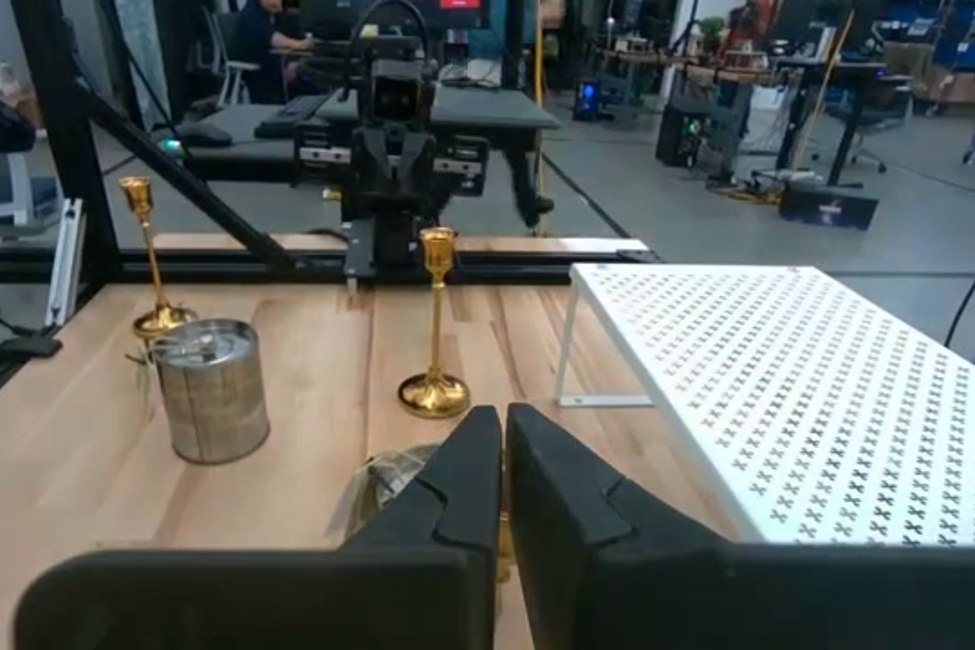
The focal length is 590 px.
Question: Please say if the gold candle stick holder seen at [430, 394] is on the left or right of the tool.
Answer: left

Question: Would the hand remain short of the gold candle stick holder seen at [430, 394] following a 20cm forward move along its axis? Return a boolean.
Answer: True

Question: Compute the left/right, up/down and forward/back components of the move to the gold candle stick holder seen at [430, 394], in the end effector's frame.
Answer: 2.8cm left; 18.7cm down; 38.4cm forward

